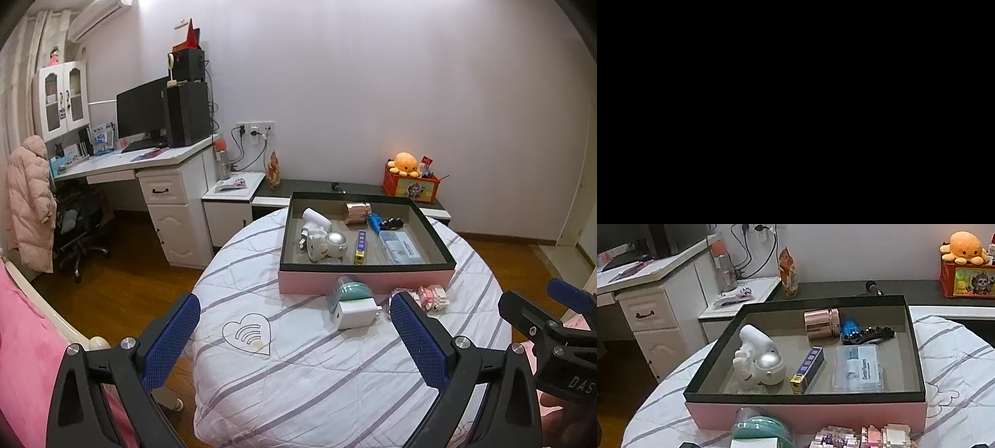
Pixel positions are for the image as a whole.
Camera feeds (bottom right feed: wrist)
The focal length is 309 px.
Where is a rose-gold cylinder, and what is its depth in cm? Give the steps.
Pixel: (821, 320)
Endpoints: (805, 326), (839, 322)
Apparent span = √((839 - 805)² + (326 - 322)²) = 34 px
Real span ≈ 5.4 cm
Distance from the camera = focal length · real span / apparent span = 309 · 5.4 / 34 = 49.1 cm
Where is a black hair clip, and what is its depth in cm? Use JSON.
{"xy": [869, 333], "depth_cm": 46.1}
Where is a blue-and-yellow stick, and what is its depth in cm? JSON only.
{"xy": [807, 370], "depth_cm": 40.4}
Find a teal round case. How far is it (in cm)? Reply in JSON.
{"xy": [761, 425], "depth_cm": 30.6}
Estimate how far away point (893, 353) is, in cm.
44.4
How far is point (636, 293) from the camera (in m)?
1.076
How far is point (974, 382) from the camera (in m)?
0.374
